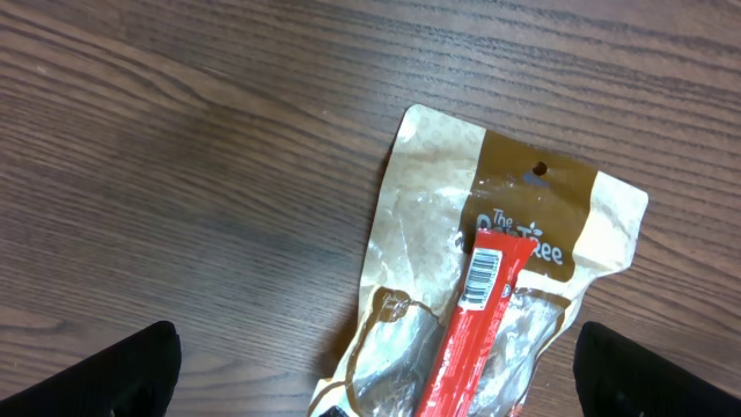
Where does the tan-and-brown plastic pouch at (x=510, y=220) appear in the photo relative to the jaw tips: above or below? Above
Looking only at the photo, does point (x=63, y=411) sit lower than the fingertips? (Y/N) Y
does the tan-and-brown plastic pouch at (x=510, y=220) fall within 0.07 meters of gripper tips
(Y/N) N
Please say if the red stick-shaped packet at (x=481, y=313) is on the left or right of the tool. Right
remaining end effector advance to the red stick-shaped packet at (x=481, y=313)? 0.083 meters
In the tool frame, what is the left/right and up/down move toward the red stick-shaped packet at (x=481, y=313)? Right 0.058 meters and down 0.063 meters
